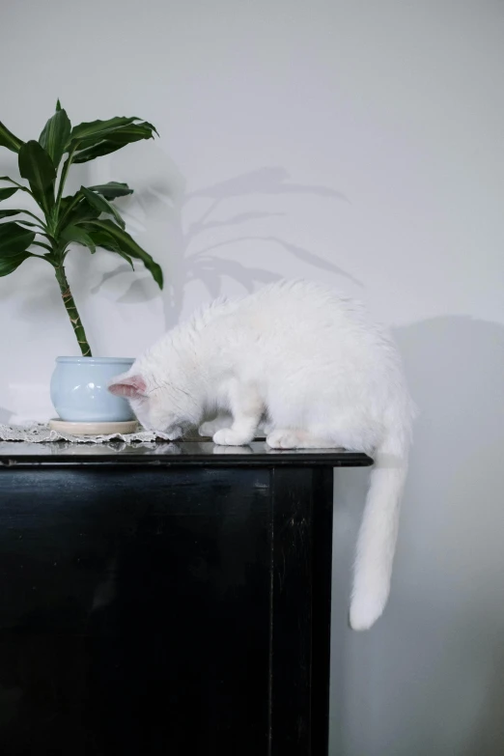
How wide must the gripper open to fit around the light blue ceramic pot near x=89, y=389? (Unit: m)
0.103 m.
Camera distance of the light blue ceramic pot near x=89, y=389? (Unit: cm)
131.0 cm.
